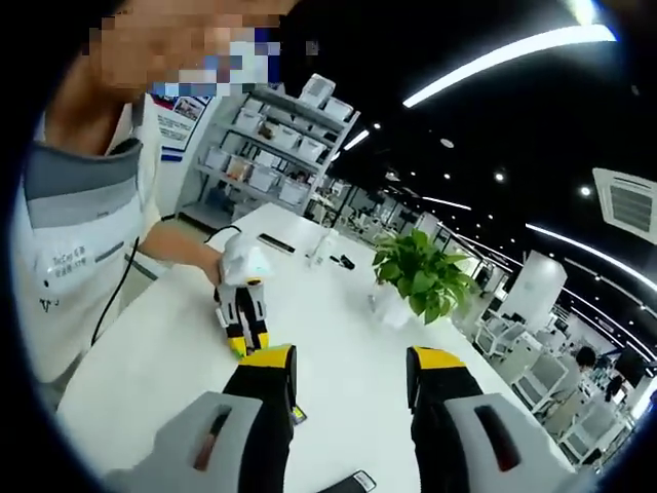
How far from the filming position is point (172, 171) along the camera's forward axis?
1.561 m

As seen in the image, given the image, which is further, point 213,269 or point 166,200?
point 166,200

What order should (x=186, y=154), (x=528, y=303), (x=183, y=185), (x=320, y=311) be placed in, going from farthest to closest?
(x=528, y=303)
(x=183, y=185)
(x=186, y=154)
(x=320, y=311)

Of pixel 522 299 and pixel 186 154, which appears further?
pixel 522 299

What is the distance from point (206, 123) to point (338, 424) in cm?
269.0

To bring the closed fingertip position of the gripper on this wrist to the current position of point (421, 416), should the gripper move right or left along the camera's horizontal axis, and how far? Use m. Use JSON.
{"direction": "right", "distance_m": 0.017}

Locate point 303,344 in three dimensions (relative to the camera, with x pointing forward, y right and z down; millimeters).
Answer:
(413, -90, 191)

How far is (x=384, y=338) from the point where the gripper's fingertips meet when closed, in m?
0.528

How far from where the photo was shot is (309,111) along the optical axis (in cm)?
209.6

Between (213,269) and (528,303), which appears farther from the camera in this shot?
(528,303)

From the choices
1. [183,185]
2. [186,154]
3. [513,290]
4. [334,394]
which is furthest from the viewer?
[513,290]

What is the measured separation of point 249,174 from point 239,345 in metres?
2.371

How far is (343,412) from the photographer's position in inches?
11.34

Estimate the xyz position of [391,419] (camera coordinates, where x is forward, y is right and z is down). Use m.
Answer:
(0.307, 0.083, 0.310)

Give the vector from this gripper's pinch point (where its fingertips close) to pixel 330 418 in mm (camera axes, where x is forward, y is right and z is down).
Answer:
(137, -38, 205)

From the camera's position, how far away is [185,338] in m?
0.253

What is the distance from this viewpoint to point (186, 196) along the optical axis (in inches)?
82.43

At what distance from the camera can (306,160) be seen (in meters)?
2.213

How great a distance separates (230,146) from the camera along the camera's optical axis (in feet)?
8.416

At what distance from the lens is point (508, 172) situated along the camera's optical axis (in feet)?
8.827

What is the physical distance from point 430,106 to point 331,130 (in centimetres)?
154.4

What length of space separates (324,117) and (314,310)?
231.4 centimetres

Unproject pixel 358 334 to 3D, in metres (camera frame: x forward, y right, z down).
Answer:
(0.561, 0.032, 0.224)

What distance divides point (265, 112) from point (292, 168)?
148.4 centimetres

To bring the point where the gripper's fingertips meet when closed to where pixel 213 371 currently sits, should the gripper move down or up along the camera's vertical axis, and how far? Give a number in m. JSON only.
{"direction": "down", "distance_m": 0.119}

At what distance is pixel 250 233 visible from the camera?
83.1cm

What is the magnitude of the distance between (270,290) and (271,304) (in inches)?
2.56
